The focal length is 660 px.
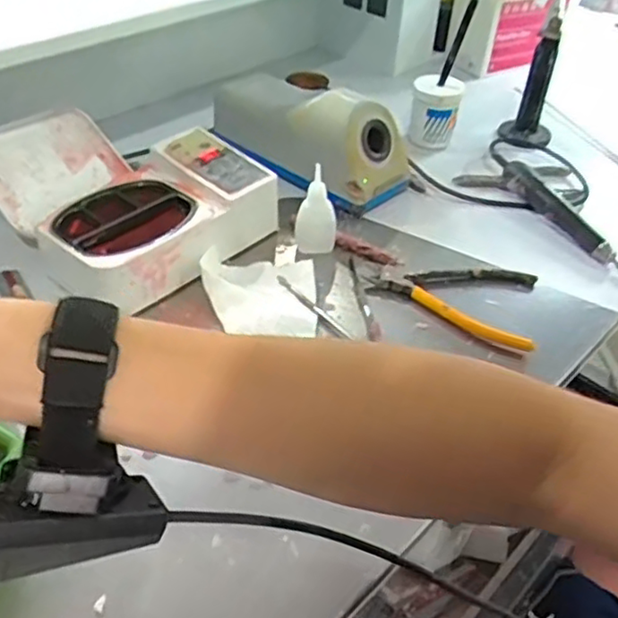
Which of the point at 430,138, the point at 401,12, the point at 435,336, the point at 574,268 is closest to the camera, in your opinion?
the point at 435,336

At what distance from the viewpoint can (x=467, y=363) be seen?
29.2cm

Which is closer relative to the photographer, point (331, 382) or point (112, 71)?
point (331, 382)

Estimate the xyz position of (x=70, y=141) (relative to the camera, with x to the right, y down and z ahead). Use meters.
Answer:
(-0.229, -0.161, 0.632)

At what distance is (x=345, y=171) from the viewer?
0.629 metres

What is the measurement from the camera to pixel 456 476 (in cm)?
27.6

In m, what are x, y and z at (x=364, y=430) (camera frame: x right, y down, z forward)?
(0.023, 0.050, 0.270)

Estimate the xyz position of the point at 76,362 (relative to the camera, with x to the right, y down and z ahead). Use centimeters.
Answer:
(-8.5, 2.0, 24.3)

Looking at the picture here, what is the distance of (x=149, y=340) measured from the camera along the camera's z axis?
0.252 meters

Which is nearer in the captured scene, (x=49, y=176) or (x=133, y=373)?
(x=133, y=373)

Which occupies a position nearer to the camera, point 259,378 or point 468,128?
point 259,378

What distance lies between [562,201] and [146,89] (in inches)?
42.34

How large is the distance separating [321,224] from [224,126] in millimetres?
217

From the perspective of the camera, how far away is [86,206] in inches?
22.00

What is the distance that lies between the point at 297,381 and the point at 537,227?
0.462 meters

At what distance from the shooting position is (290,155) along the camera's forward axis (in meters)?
0.672

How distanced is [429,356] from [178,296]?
30.9 centimetres

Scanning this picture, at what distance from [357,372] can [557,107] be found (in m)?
0.697

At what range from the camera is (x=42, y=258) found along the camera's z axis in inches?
22.27

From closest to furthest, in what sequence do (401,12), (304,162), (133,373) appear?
(133,373) < (304,162) < (401,12)

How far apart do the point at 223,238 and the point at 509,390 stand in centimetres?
34.8

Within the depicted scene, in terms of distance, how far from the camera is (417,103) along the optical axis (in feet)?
2.522

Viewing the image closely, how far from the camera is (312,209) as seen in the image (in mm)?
580
